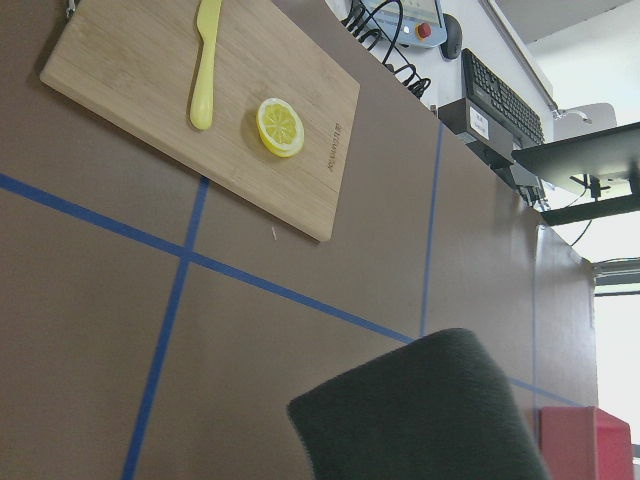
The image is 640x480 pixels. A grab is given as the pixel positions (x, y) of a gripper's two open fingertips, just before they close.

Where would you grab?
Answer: [[257, 94], [291, 165]]

